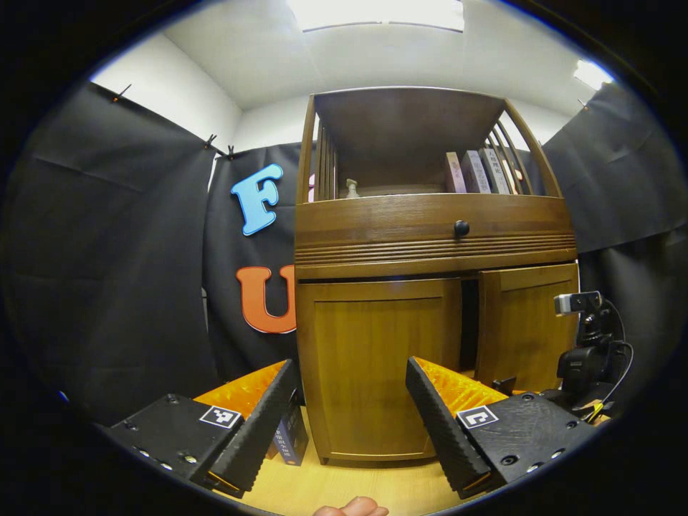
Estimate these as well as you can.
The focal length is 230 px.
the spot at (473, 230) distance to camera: 0.33 meters
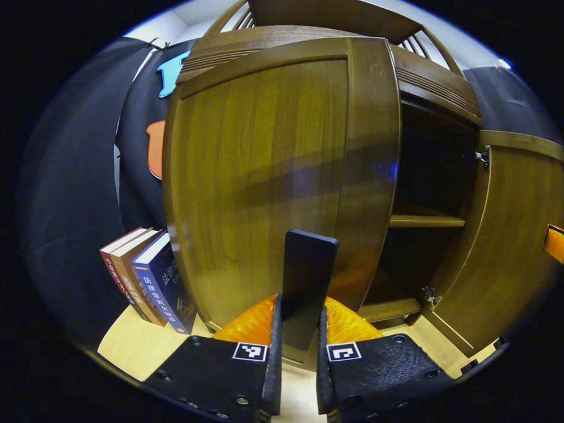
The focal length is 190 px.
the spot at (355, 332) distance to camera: 0.08 meters
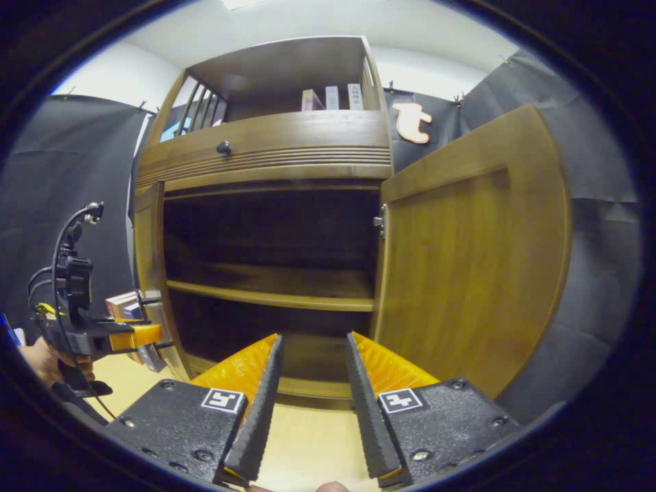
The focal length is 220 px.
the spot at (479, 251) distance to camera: 0.12 meters
